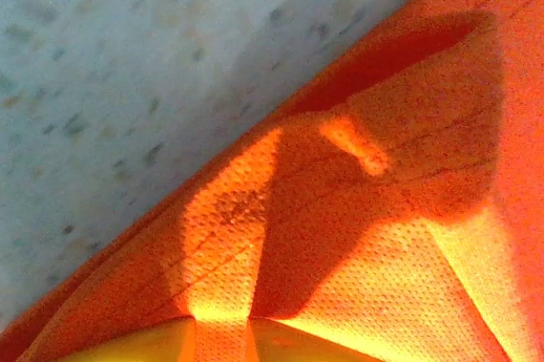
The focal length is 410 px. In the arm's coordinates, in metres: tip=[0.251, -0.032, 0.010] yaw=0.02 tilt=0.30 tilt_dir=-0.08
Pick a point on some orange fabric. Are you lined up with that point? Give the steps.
Orange fabric: pixel (374, 220)
Where the gripper would land: (217, 339)
Error right in the image ≈ 0.035 m
Error up in the image ≈ 0.027 m
Image right, in the arm's axes = (cos(yaw), sin(yaw)) = (cos(0.02), sin(0.02)) = (1.000, 0.020)
Image up, in the arm's axes = (-sin(yaw), cos(yaw)) = (-0.020, 1.000)
Move = error right * image right + error up * image up = 0.035 * (1.000, 0.020) + 0.027 * (-0.020, 1.000) = (0.034, 0.028) m
Goal = tip + move = (0.251, -0.032) + (0.034, 0.028) = (0.285, -0.004) m
Distance to move = sqrt(0.034^2 + 0.028^2) = 0.044 m
Lined up (within 0.02 m)? 0.044 >= 0.02, so no
